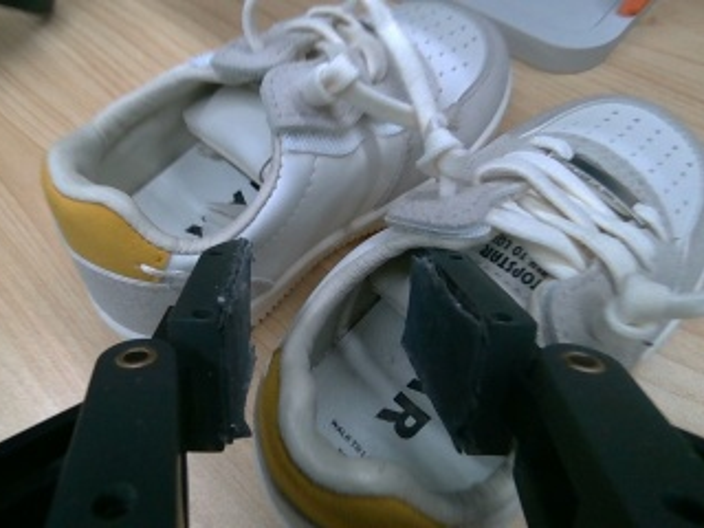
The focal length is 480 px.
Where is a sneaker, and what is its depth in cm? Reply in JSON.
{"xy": [262, 148], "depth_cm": 11.9}
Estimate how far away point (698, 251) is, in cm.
10.8
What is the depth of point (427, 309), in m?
0.085
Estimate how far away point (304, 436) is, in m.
0.083
